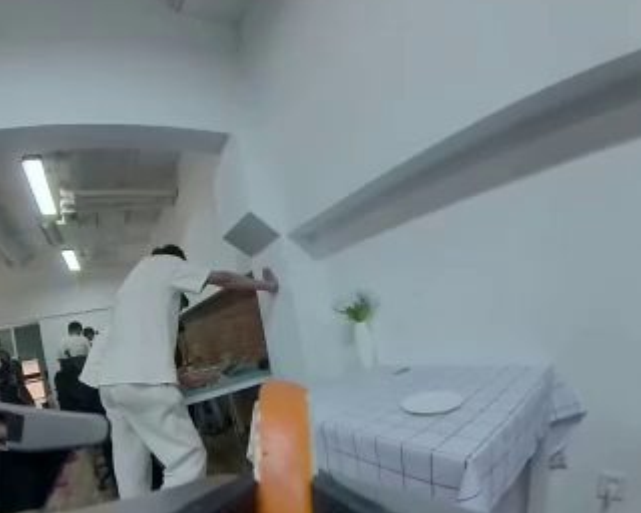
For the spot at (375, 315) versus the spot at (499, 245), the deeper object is the spot at (375, 315).
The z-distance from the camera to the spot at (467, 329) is 102 cm.
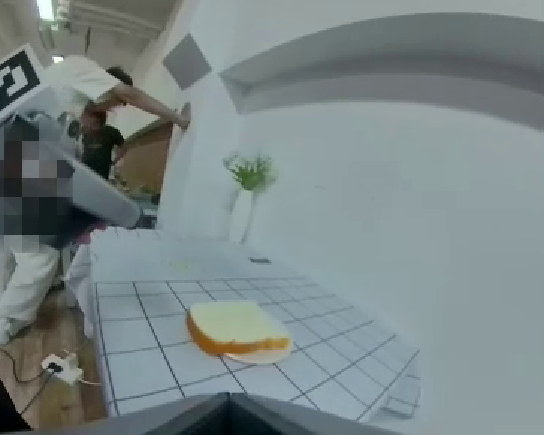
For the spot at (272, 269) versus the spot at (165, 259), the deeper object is the spot at (272, 269).
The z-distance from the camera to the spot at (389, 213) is 59 cm.
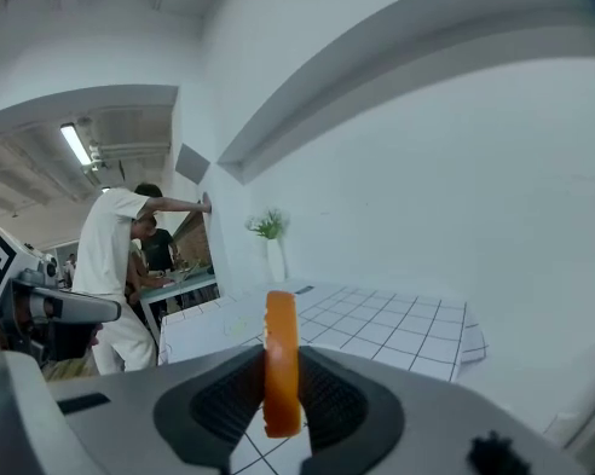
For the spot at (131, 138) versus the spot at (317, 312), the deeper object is the spot at (131, 138).
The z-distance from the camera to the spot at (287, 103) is 63 cm.
